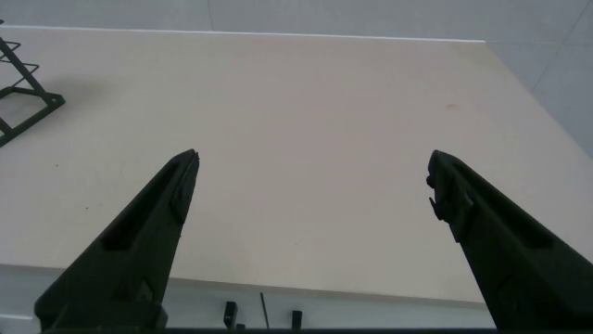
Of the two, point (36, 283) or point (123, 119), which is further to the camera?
point (123, 119)

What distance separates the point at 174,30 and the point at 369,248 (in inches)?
26.54

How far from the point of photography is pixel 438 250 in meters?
0.320

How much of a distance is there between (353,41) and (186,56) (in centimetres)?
35.1

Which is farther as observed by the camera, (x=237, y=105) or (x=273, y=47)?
(x=273, y=47)

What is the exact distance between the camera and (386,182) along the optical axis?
386 millimetres

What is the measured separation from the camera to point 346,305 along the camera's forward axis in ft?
0.979

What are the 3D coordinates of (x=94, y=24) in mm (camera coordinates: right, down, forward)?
(-481, -342, 723)

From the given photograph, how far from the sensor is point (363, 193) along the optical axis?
1.222 feet

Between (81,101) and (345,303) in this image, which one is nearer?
(345,303)

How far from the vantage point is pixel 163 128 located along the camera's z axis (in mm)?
453

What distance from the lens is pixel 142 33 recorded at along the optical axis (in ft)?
2.223

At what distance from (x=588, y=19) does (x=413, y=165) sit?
1.998 feet

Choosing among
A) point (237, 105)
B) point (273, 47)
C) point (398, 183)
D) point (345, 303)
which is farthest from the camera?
point (273, 47)

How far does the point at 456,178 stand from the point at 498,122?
463 mm

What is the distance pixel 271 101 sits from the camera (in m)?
0.500

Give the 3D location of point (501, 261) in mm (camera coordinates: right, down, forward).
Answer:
(54, 25, 78)

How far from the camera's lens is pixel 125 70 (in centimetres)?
56.7

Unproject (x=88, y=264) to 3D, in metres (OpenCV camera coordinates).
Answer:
(-0.046, 0.022, 0.068)

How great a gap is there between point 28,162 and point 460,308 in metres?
0.551

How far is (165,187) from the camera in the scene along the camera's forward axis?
3.74 inches

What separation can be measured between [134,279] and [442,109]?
0.523 meters

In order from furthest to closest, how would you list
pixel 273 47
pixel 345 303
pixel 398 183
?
pixel 273 47 → pixel 398 183 → pixel 345 303
